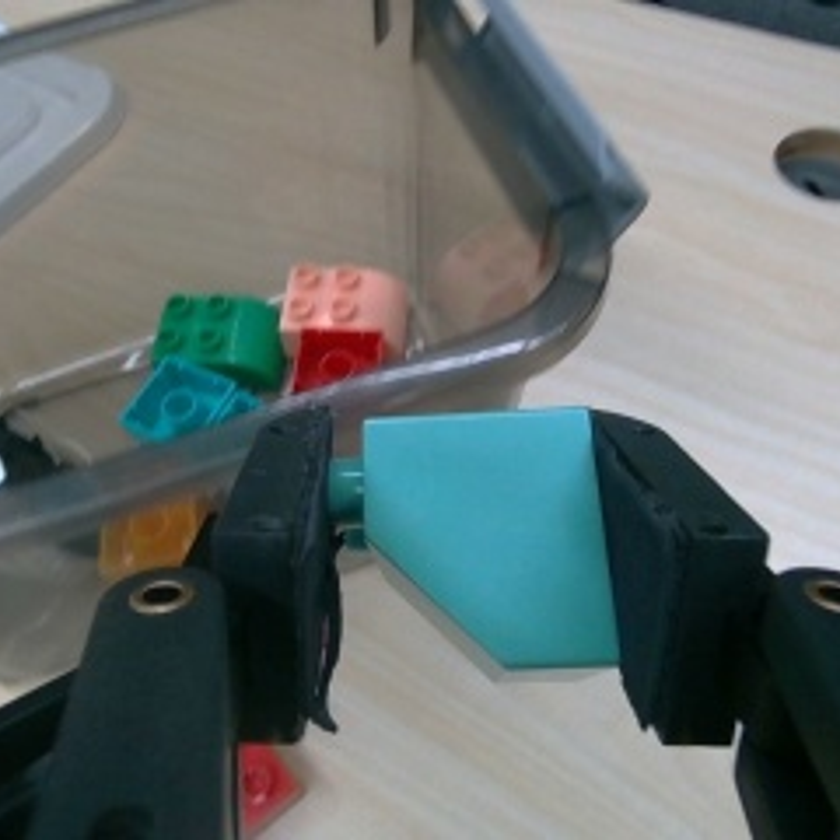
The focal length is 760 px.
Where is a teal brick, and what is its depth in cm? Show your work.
Location: (183, 400)
Edges: (121, 415), (230, 379)
Apparent span = sqrt((230 - 121)**2 + (415 - 379)**2) = 115 px
Physical span ~ 4.2 cm
Depth = focal length * physical span / apparent span = 760 * 4.2 / 115 = 27.8 cm
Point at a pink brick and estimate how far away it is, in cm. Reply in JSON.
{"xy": [344, 306], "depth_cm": 29.6}
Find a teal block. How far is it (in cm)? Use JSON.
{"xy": [491, 533], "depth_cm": 9.2}
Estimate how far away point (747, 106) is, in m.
0.37
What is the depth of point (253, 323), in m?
0.30
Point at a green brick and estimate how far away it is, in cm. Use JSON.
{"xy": [218, 334], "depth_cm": 28.8}
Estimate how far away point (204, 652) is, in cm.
6.3
